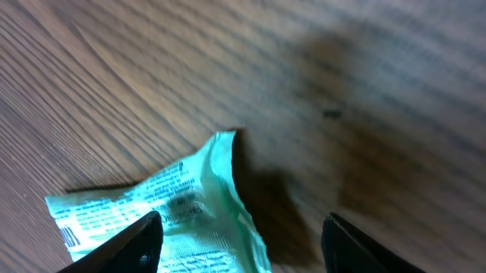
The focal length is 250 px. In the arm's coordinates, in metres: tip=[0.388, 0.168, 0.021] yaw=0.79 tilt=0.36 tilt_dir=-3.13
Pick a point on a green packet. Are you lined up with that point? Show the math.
Green packet: at (213, 242)
Spot straight below the gripper: (254, 198)
Error right in the picture ≈ -0.017 m
Error up in the picture ≈ -0.020 m
Picture right, in the arm's axes = (cos(yaw), sin(yaw)) = (cos(0.79), sin(0.79)) = (0.704, 0.710)
Picture up, in the arm's axes = (-sin(yaw), cos(yaw)) = (-0.710, 0.704)
Move = error right × picture right + error up × picture up = -0.017 × (0.704, 0.710) + (-0.020) × (-0.710, 0.704) = (0.002, -0.026) m
New position = tip + move = (0.388, 0.168) + (0.002, -0.026) = (0.390, 0.142) m
Length of the move = √(0.002² + (-0.026)²) = 0.026 m
Lined up (within 0.02 m)? 0.026 ≥ 0.02, so no
